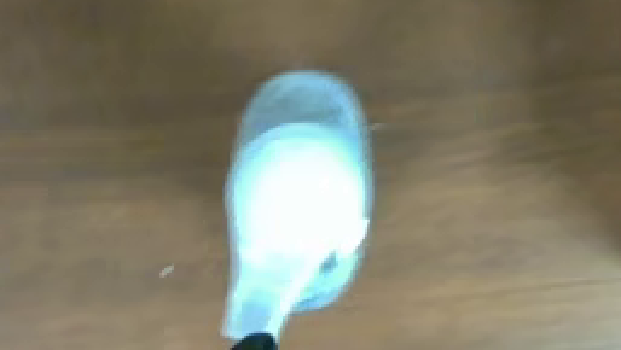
### Estimate the camera's range to the surface at column 375, row 266. Give it in inches.
About 14.7 inches from the camera.

### Please report the distance between the lens and the surface at column 211, row 302. Give it in inches.
About 14.7 inches from the camera.

### From this vantage point, how far off is the surface at column 537, row 312 in inches?
The depth is 14.7 inches.

### The surface at column 88, row 273: more than 20 inches from the lens or not?
no

